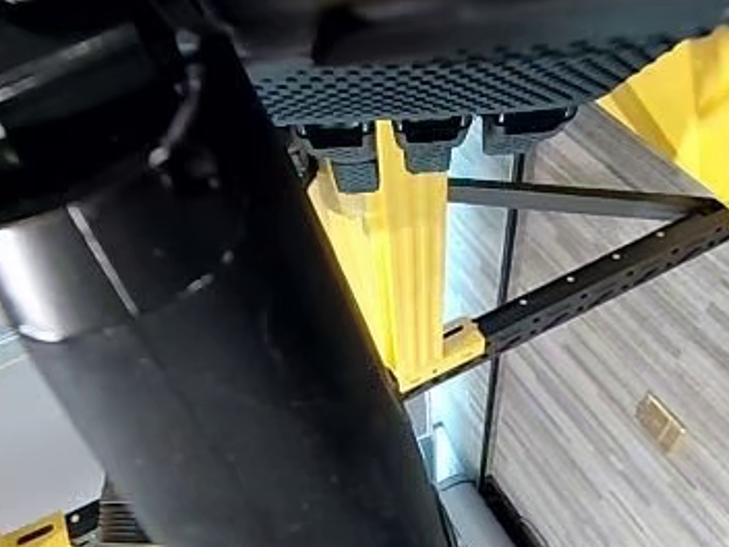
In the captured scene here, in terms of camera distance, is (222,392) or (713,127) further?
(713,127)

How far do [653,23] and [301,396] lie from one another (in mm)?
48

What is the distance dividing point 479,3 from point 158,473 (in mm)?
52

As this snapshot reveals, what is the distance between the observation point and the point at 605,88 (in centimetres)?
8.4

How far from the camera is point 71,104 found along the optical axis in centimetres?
5.1

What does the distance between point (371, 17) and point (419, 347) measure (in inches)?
18.37

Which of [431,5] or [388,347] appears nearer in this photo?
[431,5]

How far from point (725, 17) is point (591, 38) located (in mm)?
11

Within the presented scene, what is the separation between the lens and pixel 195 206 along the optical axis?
5.1cm

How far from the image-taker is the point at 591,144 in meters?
1.01

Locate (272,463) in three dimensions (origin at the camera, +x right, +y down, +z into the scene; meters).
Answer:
(-0.009, 0.019, 0.061)

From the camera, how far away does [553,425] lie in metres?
1.55

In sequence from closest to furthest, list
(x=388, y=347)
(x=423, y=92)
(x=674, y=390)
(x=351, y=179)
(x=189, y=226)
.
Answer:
(x=189, y=226) → (x=423, y=92) → (x=351, y=179) → (x=388, y=347) → (x=674, y=390)

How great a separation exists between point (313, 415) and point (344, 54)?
35mm

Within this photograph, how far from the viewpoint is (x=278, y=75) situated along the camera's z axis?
0.232ft

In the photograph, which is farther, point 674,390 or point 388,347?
point 674,390

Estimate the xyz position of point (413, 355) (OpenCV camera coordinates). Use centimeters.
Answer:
(4.1, 6.9, 52.1)

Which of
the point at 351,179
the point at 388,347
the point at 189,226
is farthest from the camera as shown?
the point at 388,347

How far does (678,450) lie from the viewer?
1125mm

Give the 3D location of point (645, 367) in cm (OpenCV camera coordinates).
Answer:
(51.5, 17.4, 113.5)

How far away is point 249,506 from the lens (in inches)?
2.46

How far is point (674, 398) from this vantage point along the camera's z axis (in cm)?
108.8
